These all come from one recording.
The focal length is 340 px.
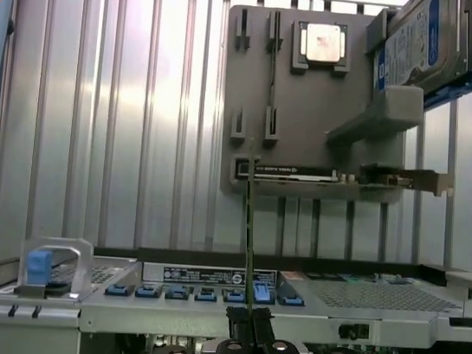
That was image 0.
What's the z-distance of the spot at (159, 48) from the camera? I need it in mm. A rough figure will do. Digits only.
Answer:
395
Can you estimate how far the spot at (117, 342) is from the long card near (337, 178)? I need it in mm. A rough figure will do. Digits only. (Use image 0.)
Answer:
246
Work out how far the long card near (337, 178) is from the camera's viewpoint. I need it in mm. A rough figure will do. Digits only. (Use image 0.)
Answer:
315
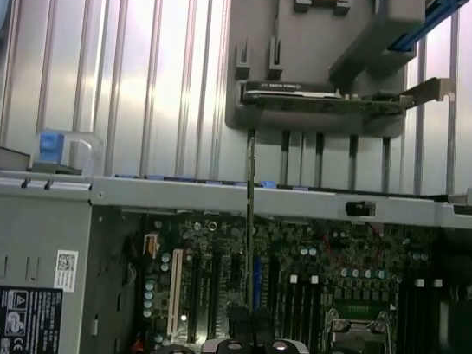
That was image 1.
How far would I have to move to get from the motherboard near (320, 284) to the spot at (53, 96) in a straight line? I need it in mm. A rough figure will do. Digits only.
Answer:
359
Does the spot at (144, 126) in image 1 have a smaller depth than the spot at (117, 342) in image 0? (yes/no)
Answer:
No
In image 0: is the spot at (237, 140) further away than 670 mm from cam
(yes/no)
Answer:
No
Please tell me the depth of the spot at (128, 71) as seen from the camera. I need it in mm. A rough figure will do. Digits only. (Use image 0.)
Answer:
390
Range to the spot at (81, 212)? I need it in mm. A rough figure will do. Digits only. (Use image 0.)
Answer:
372
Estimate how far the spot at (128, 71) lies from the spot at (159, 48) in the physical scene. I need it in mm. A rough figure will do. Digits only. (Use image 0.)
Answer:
44
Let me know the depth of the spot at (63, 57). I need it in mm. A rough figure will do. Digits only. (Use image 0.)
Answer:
386
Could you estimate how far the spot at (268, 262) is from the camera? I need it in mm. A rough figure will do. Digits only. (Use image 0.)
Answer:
371
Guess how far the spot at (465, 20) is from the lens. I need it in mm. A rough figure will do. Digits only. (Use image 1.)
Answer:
426
